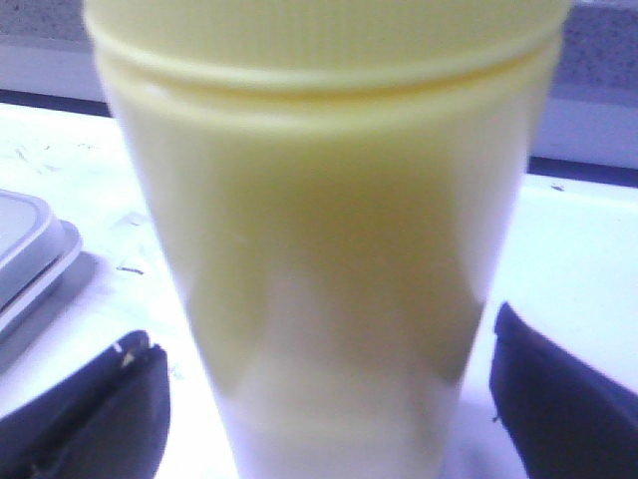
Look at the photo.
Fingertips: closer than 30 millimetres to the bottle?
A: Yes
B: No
B
